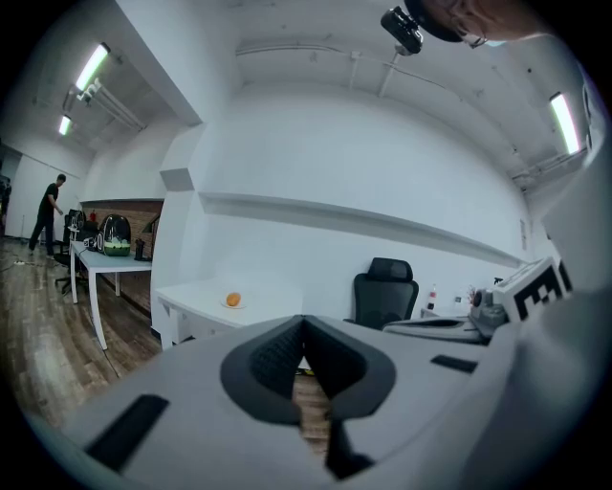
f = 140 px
Question: What distance separates point (184, 295) from the camera?
Options: 629 mm | 1544 mm | 986 mm | 402 mm
Answer: 629 mm

Question: How far is point (394, 285) from point (366, 209)?
Options: 6500 mm | 2995 mm | 1380 mm | 636 mm
Answer: 636 mm

Question: depth from camera for point (366, 209)
Options: 484 mm | 4367 mm | 1007 mm | 2097 mm
Answer: 1007 mm

Question: Estimate the true distance between point (184, 295) and point (409, 248).
Options: 17345 mm | 7989 mm | 1695 mm | 3680 mm
Answer: 1695 mm

